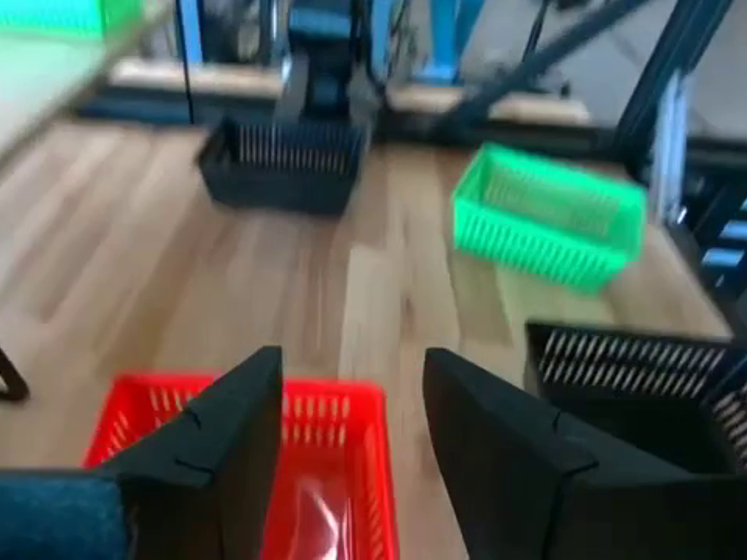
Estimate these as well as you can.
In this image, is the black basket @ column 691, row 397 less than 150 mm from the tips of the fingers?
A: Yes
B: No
B
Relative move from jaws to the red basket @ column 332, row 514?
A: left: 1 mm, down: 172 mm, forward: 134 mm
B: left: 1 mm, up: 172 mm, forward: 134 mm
A
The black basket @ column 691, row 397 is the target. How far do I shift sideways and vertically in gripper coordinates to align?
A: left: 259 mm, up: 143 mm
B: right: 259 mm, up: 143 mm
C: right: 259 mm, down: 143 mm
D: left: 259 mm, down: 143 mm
C
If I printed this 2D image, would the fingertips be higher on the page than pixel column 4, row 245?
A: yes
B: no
B
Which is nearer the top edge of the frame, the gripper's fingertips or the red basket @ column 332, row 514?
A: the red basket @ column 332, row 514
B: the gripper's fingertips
B
